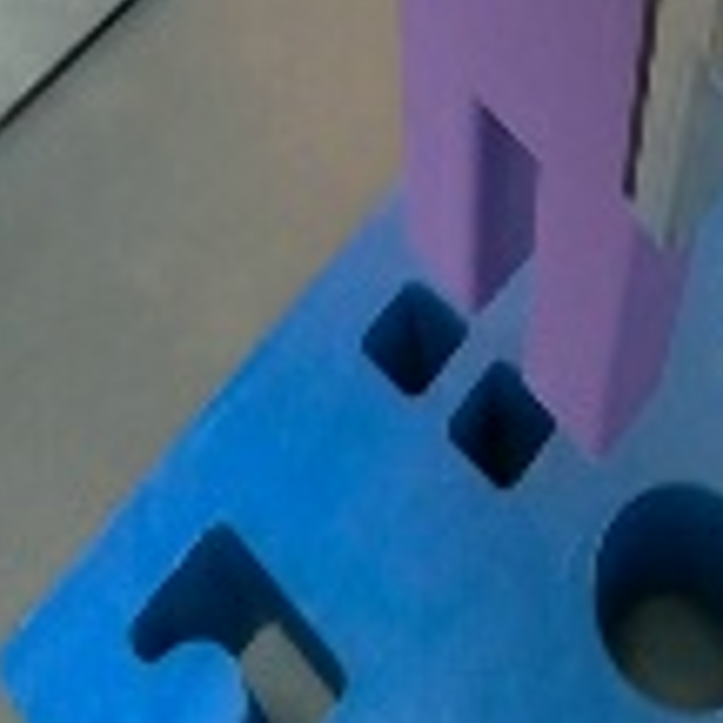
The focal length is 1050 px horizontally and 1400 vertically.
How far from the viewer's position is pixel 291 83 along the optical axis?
408 millimetres

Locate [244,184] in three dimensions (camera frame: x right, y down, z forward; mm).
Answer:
(-43, -50, 391)

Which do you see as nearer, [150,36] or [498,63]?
[498,63]

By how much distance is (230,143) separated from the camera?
15.74 inches

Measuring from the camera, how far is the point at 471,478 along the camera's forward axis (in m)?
0.266

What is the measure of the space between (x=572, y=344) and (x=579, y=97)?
4.3cm

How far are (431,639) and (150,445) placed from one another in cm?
13.4

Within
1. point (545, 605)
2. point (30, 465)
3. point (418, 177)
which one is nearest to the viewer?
point (418, 177)

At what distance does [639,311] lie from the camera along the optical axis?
6.31 inches

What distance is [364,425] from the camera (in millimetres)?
279

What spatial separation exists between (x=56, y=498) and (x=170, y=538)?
0.087 meters

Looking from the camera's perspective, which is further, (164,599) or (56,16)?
(56,16)

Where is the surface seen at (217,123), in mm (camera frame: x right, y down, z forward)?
(-55, -69, 406)

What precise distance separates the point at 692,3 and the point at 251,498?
0.191m

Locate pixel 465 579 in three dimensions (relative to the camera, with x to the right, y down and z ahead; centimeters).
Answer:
(2.5, 3.9, 25.5)

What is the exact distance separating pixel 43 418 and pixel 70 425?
0.010 m

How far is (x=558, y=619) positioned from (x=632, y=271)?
111mm

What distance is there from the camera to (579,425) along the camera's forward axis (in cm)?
18.6

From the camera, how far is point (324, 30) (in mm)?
416

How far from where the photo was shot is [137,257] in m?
0.386

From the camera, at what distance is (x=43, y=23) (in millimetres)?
430

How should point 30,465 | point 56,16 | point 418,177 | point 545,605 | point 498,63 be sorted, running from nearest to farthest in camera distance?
point 498,63 < point 418,177 < point 545,605 < point 30,465 < point 56,16
